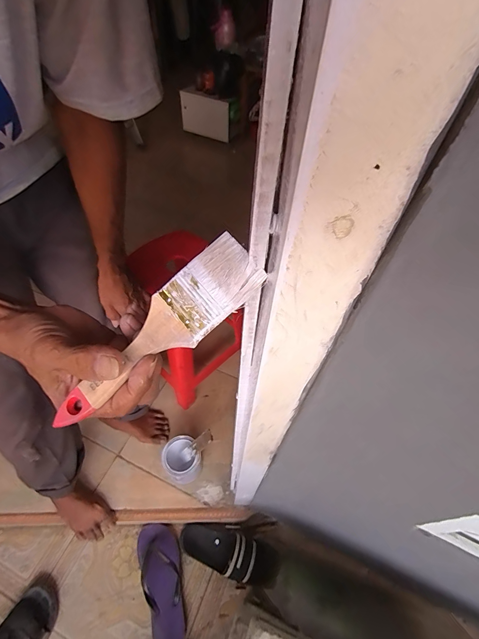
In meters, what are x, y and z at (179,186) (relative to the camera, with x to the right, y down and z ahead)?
(-0.443, -0.988, 2.298)

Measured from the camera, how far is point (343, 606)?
71.1 centimetres

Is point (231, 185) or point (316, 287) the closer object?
point (316, 287)

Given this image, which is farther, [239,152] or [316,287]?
[239,152]

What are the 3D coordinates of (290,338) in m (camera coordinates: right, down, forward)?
(0.031, 0.012, 0.189)

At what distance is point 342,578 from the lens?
794 mm

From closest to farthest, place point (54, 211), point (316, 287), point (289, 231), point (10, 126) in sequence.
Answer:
point (289, 231), point (316, 287), point (10, 126), point (54, 211)

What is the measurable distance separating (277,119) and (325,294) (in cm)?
8.0

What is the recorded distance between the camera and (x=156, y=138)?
226.0 cm

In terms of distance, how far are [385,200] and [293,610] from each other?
0.87 m

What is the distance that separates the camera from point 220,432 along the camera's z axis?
39.87 inches

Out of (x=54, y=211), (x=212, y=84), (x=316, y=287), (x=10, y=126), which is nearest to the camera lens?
(x=316, y=287)

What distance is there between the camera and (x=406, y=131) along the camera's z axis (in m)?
0.10

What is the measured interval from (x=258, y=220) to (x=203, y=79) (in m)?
2.46

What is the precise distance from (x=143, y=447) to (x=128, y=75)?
3.136ft

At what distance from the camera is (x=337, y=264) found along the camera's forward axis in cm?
14.1

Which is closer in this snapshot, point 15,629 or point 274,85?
point 274,85

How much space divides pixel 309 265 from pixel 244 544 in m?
0.96

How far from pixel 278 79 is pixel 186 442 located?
92.2cm

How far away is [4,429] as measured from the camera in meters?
0.56

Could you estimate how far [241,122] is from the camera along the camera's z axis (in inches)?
82.74

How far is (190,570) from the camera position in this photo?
33.38 inches

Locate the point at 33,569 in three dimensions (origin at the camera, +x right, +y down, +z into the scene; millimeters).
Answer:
(-557, 673, 837)
